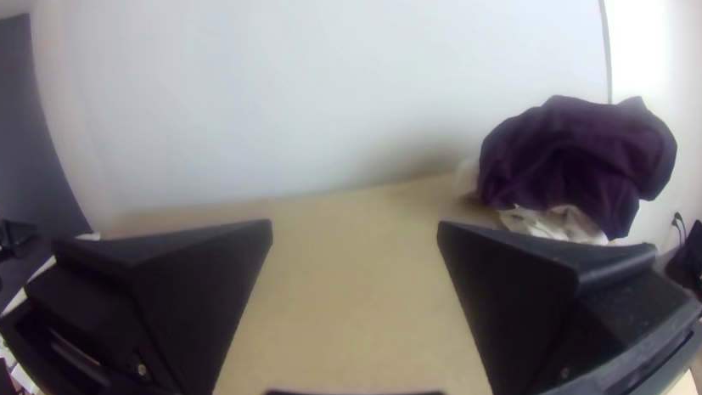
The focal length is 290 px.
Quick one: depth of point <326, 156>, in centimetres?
73.0 cm.
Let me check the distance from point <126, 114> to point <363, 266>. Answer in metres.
0.961 m.
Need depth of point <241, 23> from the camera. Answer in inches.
22.8 in.
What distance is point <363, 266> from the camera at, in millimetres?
412 mm.
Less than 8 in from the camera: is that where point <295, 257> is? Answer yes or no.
No.
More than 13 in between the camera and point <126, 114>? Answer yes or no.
Yes.
